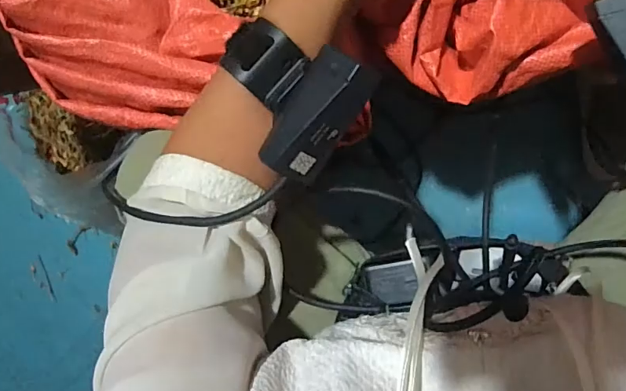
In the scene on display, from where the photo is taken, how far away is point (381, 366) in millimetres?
235

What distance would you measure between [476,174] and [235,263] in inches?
20.40

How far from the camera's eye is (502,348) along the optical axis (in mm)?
225

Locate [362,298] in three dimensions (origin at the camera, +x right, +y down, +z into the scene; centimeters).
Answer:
(3.3, 7.3, 33.7)

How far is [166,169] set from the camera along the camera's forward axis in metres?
0.264

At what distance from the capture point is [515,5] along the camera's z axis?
0.959ft

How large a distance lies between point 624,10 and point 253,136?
0.226 metres

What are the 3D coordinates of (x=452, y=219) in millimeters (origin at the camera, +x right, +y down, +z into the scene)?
(212, 38, 717)

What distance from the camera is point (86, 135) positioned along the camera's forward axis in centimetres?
68.4

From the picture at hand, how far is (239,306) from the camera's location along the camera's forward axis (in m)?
0.281

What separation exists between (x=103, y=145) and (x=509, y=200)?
630 millimetres

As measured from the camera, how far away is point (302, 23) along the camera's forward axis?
253 millimetres

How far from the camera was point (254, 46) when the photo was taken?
10.02 inches

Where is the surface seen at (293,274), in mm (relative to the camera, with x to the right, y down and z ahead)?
(-15, 55, 340)

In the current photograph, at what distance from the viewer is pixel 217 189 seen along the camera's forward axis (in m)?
0.262
